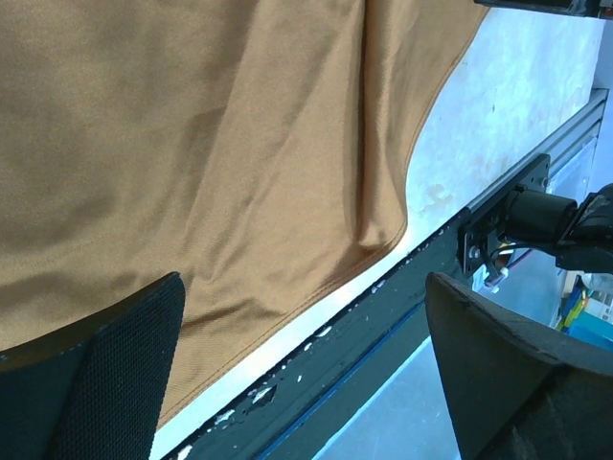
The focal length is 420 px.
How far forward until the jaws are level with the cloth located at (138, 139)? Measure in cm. 6.3 cm
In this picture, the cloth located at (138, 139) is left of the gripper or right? left
